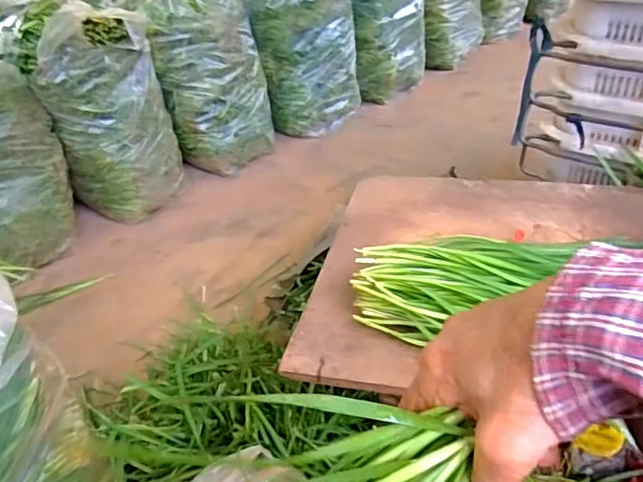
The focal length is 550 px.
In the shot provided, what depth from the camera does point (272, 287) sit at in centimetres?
115.2

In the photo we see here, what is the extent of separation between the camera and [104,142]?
136.3cm

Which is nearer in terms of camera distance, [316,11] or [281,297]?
[281,297]

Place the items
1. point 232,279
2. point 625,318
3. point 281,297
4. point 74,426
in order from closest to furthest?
1. point 625,318
2. point 74,426
3. point 281,297
4. point 232,279

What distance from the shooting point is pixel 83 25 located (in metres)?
1.224

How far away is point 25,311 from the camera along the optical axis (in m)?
1.283

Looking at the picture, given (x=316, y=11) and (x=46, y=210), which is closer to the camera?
(x=46, y=210)

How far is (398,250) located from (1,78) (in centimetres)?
103.8

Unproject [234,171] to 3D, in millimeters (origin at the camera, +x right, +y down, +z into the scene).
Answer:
(-264, -199, 1676)

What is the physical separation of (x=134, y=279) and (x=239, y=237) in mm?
282

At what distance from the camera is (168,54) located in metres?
1.456

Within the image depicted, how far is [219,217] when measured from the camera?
1499 millimetres

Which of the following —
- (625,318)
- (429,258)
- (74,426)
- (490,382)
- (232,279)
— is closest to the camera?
(625,318)

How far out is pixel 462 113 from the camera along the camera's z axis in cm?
179.3

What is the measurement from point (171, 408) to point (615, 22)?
86.1 centimetres

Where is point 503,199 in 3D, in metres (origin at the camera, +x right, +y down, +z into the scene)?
(0.253, -0.053, 0.783)

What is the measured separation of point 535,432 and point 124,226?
144.3cm

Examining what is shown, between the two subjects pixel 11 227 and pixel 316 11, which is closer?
pixel 11 227

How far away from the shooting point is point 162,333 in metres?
1.154

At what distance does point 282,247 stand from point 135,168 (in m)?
0.432

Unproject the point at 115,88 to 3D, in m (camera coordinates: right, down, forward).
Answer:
(-0.500, -0.357, 1.358)

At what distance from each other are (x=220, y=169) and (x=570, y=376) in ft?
5.048

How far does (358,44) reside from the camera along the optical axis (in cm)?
183.6
